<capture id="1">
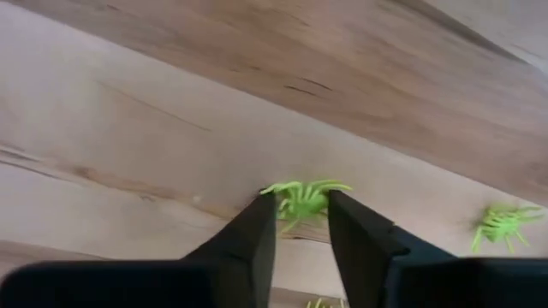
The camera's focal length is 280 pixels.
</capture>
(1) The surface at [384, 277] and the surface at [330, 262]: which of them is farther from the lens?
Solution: The surface at [330, 262] is further away.
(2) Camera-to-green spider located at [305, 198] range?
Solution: It's about 96 mm away.
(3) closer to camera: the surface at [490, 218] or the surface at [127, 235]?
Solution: Looks like the surface at [127, 235].
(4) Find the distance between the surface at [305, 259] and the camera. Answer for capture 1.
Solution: Depth: 112 mm.
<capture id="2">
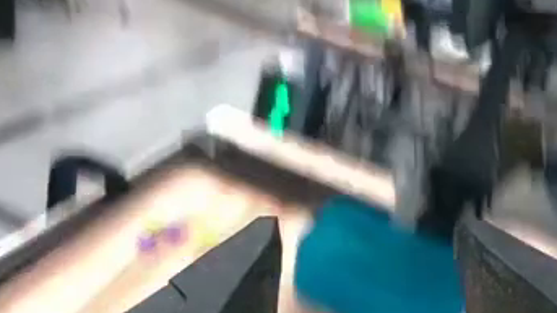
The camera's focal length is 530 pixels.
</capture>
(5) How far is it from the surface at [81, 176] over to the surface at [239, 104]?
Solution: I get 2526 mm.
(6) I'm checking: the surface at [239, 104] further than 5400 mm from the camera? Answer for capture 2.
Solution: Nope
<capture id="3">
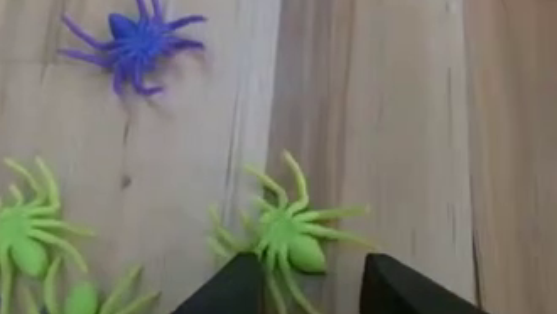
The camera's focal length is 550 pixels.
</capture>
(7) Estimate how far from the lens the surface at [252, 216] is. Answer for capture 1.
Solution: That's 80 mm.
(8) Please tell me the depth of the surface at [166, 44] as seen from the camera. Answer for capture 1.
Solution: About 62 mm.
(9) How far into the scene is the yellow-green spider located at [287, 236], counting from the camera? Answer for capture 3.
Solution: Estimated at 112 mm.
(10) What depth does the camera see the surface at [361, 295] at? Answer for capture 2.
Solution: Close to 528 mm.
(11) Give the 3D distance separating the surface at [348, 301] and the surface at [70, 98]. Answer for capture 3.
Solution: Approximately 77 mm.
